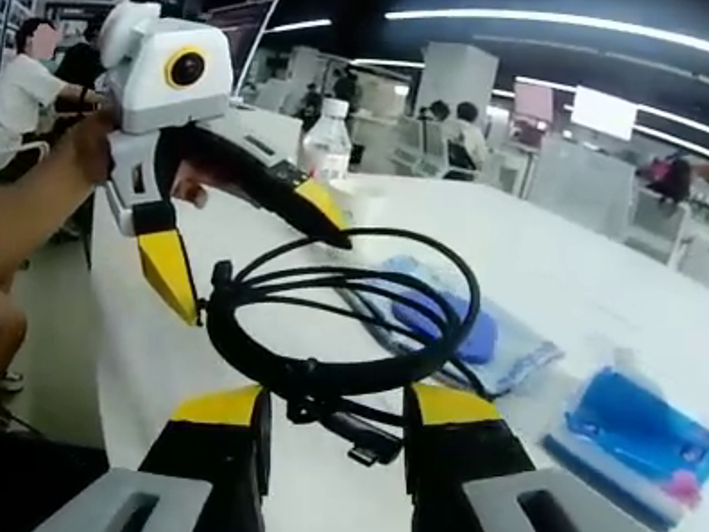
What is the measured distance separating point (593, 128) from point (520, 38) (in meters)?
1.56

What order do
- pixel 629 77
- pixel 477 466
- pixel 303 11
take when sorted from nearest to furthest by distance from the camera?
pixel 477 466
pixel 629 77
pixel 303 11

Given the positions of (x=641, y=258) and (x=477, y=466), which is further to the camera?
(x=641, y=258)

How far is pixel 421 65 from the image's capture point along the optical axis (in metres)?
4.52

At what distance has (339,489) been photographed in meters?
0.18

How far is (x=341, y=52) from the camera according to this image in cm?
480.2

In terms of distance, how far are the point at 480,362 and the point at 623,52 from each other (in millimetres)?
4801

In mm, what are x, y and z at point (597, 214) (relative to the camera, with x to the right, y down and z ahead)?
(1079, -196, 1430)

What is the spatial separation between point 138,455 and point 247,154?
19.1cm

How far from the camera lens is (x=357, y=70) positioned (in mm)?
4783

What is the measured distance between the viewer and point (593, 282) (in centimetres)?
55.7

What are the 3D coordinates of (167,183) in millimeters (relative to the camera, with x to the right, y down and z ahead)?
(-127, -54, 231)

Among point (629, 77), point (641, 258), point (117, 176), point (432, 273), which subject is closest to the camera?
point (117, 176)

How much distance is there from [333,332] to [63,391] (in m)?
1.12

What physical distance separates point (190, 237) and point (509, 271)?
433mm

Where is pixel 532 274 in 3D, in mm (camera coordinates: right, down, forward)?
(270, 19, 533)

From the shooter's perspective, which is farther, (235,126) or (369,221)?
(369,221)

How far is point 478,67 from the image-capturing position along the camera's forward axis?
413.4 cm

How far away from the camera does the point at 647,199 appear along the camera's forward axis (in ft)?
7.10

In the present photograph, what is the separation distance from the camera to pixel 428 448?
0.261 feet

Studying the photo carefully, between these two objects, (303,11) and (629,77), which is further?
(303,11)

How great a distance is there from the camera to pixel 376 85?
15.460ft

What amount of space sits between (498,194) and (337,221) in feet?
3.40
